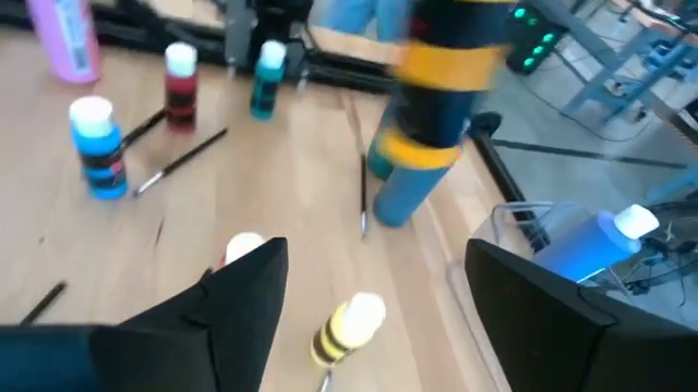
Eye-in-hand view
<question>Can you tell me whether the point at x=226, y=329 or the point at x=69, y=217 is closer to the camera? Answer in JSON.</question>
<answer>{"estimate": "point at x=226, y=329"}</answer>
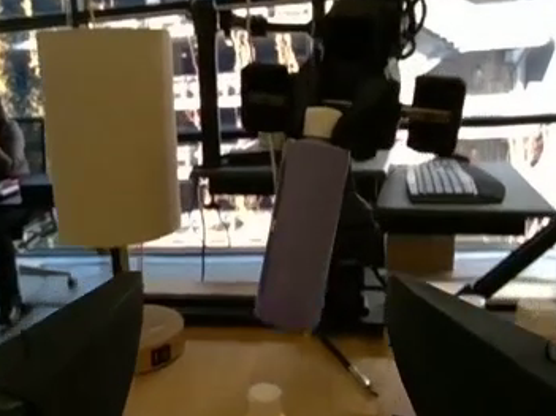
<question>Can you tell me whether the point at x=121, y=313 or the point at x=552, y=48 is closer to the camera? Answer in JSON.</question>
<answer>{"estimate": "point at x=121, y=313"}</answer>
